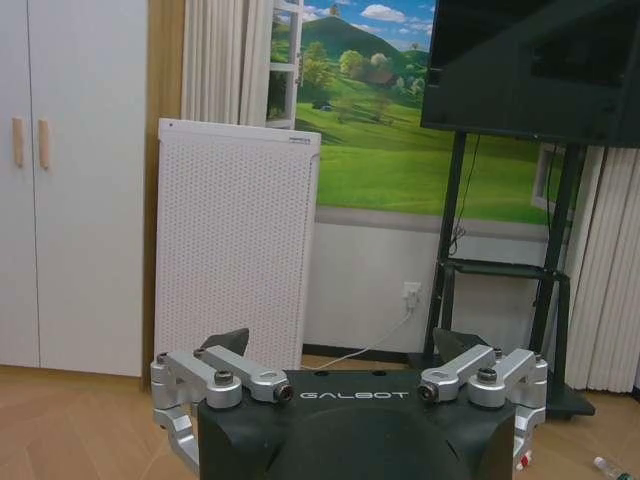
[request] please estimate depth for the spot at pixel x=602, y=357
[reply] about 1871 millimetres
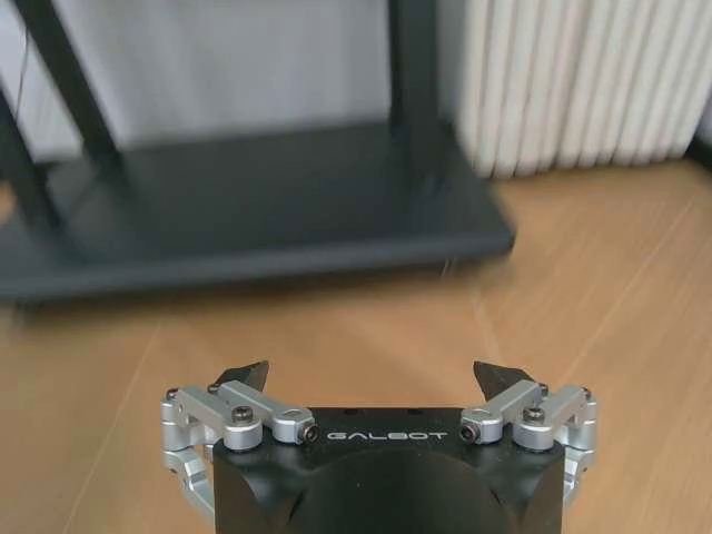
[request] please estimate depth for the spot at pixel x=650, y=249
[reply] about 597 millimetres
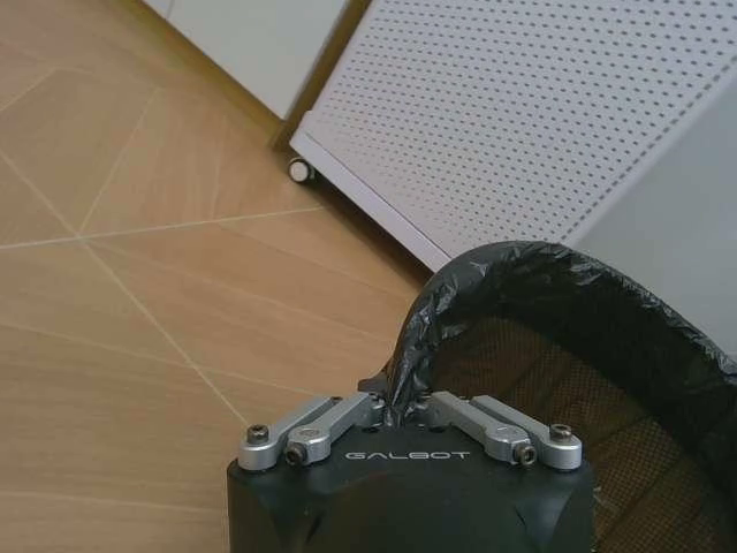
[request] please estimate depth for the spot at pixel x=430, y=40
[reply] about 785 millimetres
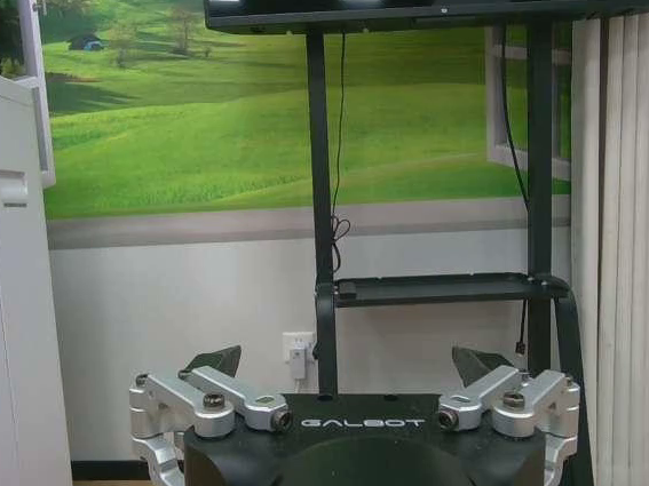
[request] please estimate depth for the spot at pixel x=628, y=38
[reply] about 994 millimetres
